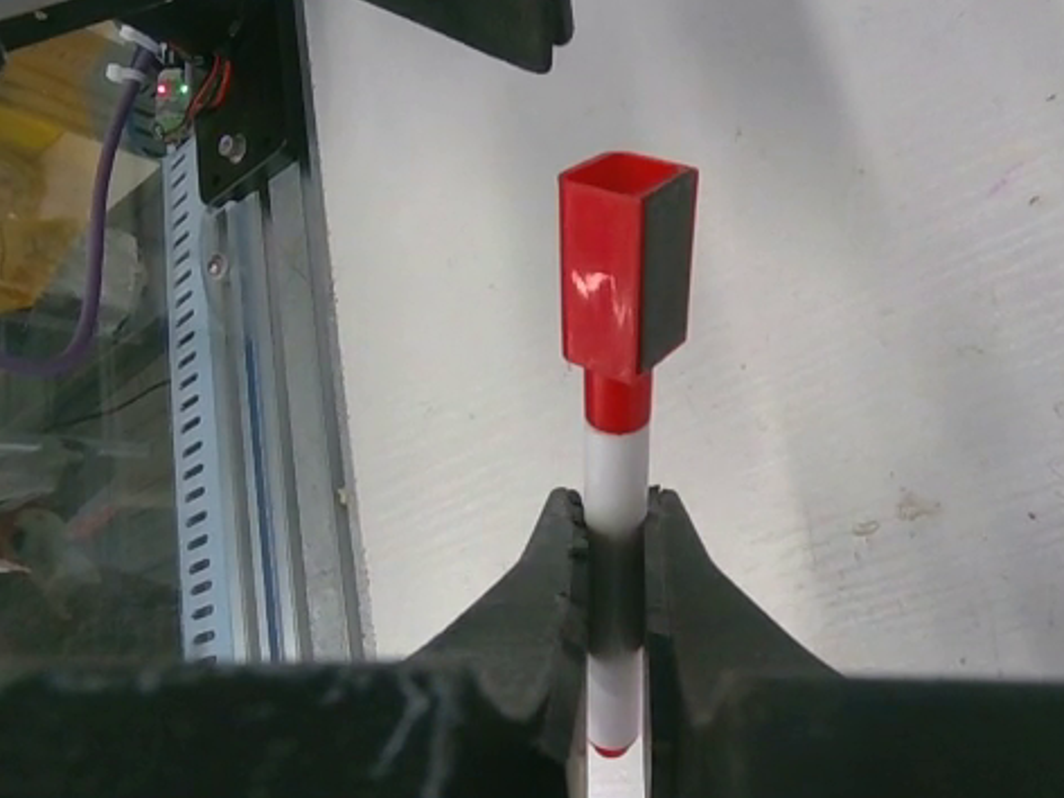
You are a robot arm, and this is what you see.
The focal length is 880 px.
Input: Looking at the picture, what's the actual width of the small red pen cap located at [630, 206]? Answer in inches.
Output: 0.6 in
Input: how long is the small red pen cap located at [630, 206] actually, not in the image
[1] 1.0 in
[2] 1.5 in
Output: [1]
